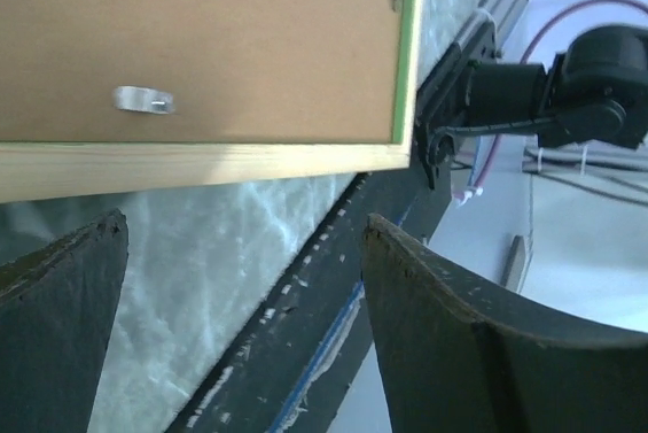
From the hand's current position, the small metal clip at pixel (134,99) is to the left.
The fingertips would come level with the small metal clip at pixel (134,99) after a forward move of 0.035 m.
